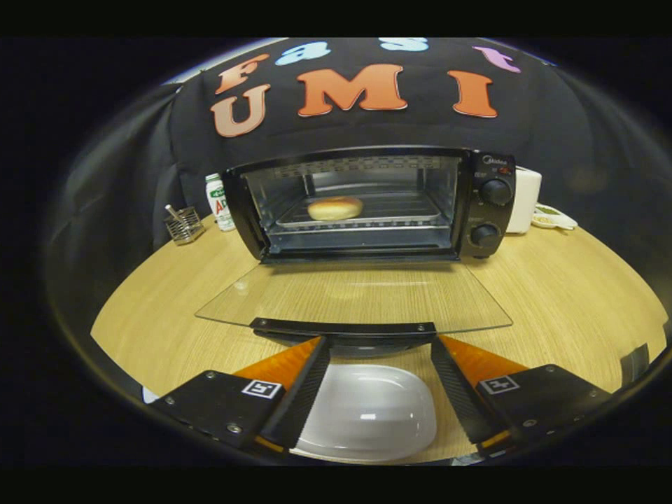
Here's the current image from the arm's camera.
How much greater is the camera distance to the spot at (214, 199) than to the wood-grain worktop at (568, 302)? Give it in metres. Digits only.
Answer: 0.429
Can you see whether the spot at (246, 299) or the spot at (485, 250) is farther from the camera?
Answer: spot at (246, 299)
Can you tell if the spot at (356, 419) is more than 0.059 m away from the camera? Reply YES or NO.
Answer: YES
The spot at (541, 140) — depth? Give it in metres. Digits only.
Answer: 0.500
The spot at (454, 241) nearer to the lens than the spot at (284, 127)? Reply YES or NO.
Answer: YES
